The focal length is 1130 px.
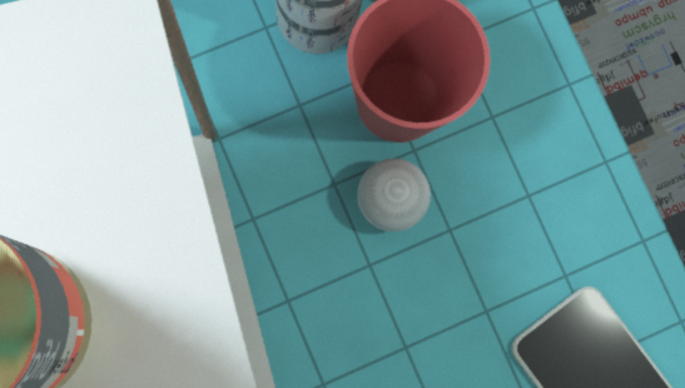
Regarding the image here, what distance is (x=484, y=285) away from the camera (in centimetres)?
71.9

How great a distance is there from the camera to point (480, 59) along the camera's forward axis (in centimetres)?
63.1

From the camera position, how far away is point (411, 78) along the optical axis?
0.73m

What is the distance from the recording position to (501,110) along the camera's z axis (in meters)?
0.73

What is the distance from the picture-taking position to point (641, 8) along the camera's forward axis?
1.40 m

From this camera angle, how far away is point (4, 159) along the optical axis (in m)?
0.39

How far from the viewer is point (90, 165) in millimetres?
388

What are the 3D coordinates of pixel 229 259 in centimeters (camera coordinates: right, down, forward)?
(-7.0, 4.1, 70.3)

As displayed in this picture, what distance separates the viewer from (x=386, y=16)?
0.65m

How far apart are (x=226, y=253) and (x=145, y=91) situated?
0.32 m

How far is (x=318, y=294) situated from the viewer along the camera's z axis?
0.71 metres

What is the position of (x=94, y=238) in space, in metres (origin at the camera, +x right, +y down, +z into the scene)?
(-0.084, 0.015, 0.385)

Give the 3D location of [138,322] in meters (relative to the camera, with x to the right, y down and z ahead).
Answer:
(-0.068, 0.043, 0.383)
